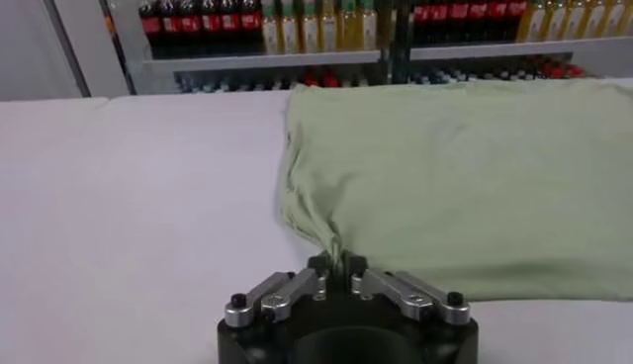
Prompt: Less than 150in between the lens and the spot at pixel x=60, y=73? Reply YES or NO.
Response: YES

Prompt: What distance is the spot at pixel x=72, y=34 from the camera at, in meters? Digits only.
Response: 1.700

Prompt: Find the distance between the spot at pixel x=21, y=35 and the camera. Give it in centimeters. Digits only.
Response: 169.0

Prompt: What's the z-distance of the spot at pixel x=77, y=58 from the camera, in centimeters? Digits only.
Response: 178.3

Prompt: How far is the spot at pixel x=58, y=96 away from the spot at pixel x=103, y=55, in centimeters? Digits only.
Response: 41.7

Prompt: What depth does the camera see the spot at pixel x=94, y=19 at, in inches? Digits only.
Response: 65.3

